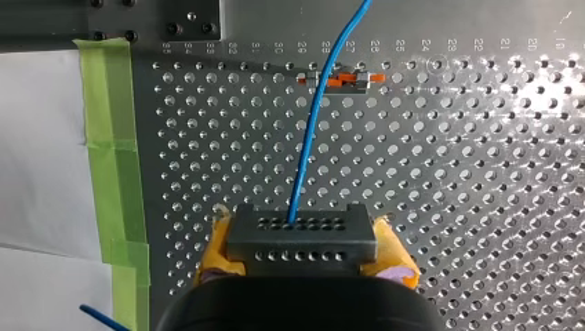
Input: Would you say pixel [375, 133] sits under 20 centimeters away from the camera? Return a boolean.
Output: False
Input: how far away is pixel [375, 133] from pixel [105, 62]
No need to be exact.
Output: The straight-line distance between pixel [105, 62] and pixel [375, 133] is 25 centimeters.
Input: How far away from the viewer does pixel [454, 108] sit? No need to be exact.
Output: The distance between the lens and pixel [454, 108] is 34 centimeters.
